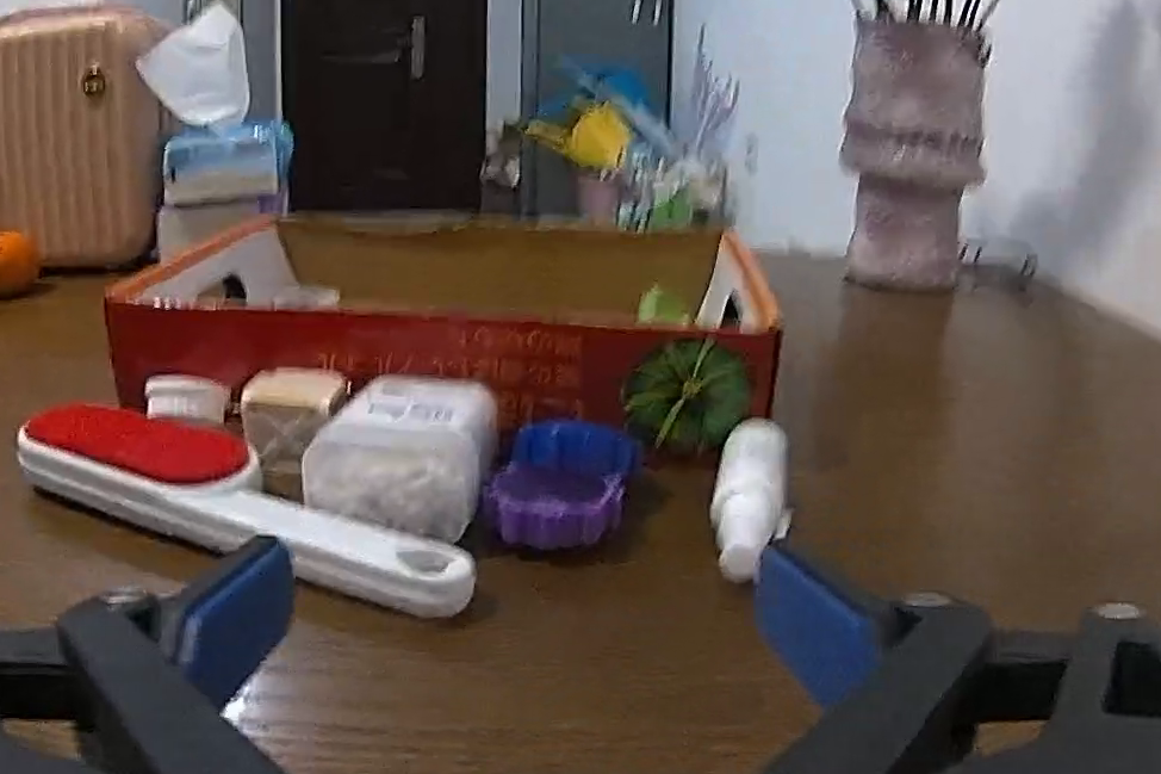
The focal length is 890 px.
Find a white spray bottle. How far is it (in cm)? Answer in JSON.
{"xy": [746, 478], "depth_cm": 33.6}
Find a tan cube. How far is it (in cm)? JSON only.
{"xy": [287, 407], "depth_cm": 37.4}
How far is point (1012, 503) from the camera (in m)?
0.36
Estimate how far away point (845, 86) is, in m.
1.46
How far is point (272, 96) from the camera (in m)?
4.70
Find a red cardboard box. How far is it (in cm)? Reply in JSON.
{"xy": [454, 359], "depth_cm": 39.1}
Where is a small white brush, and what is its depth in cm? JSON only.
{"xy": [186, 397], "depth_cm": 38.1}
